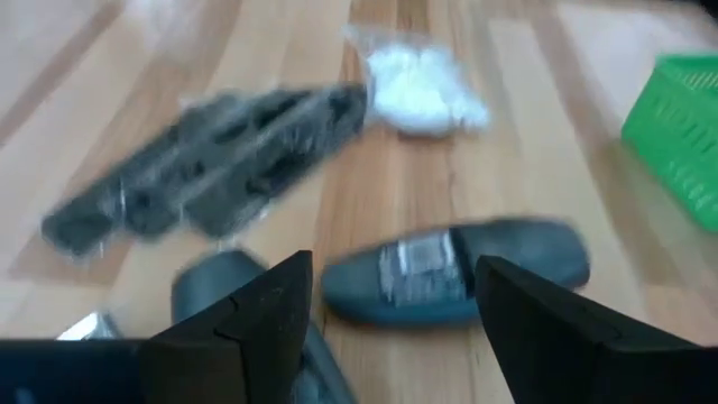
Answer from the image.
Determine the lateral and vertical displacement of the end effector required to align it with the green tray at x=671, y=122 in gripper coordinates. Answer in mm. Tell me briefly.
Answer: It's 185mm right and 24mm up in the gripper's frame.
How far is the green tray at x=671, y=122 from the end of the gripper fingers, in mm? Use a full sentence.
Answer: The straight-line distance between the gripper tips and the green tray at x=671, y=122 is 230mm.
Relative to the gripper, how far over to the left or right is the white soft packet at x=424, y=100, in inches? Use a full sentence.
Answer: The lateral move that lines the hand up with the white soft packet at x=424, y=100 is 1.3in right.
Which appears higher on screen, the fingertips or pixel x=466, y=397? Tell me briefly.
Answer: In the camera image, the fingertips appear higher than pixel x=466, y=397.
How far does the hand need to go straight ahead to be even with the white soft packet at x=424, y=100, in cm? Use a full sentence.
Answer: For the fingertips to be even with the white soft packet at x=424, y=100, the arm must advance 14.9cm.
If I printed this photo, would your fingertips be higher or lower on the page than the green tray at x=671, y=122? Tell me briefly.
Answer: In the photo, the fingertips appear lower than the green tray at x=671, y=122.
